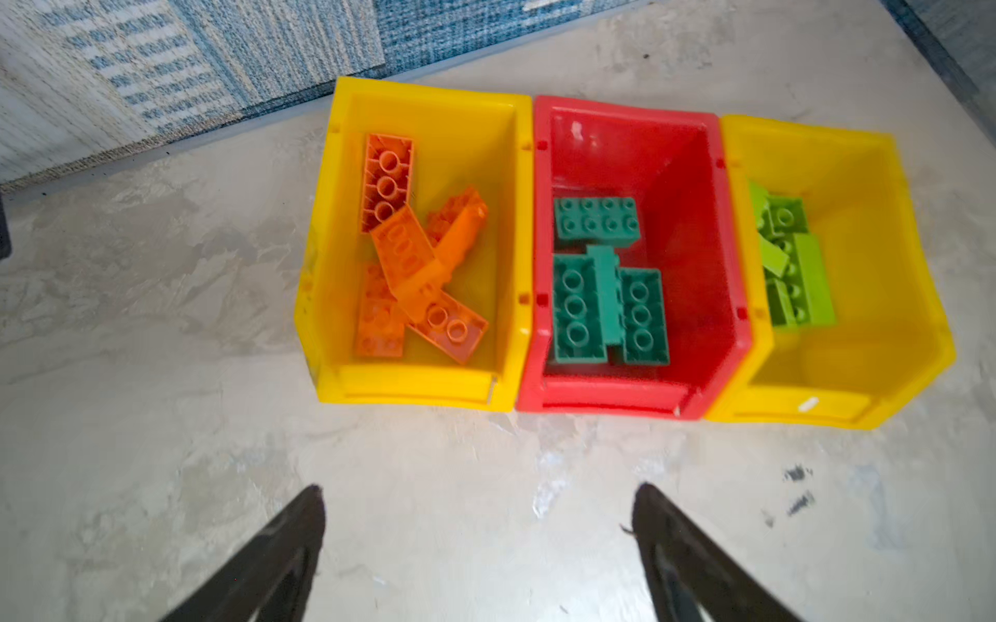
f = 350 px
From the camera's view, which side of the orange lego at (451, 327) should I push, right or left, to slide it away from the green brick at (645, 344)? right
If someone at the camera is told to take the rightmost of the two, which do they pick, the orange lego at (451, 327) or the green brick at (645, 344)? the green brick
